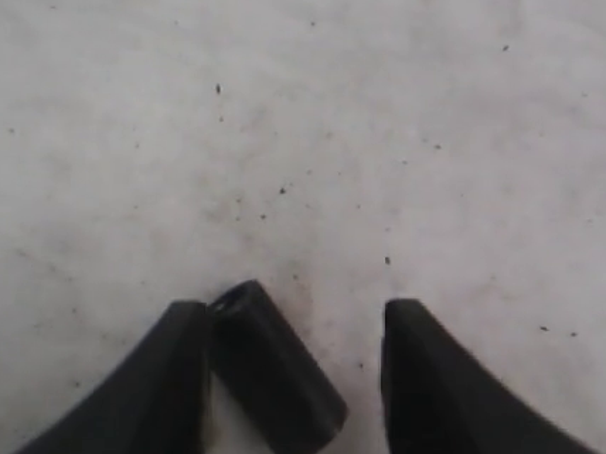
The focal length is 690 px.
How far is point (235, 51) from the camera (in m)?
0.16
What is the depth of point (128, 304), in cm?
14.8
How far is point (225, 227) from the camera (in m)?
0.15
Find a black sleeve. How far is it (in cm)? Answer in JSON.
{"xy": [276, 372], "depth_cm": 13.8}
